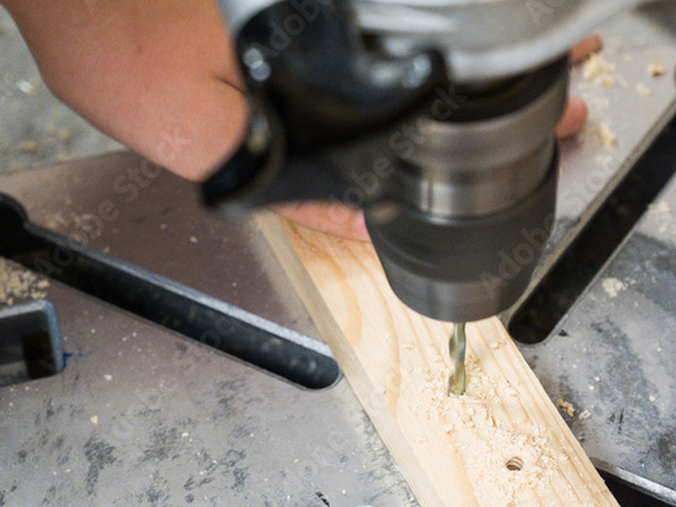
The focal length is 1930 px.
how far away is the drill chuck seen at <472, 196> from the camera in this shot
Roughly 43.9 centimetres.
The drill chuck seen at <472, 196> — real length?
Roughly 6.5 centimetres.
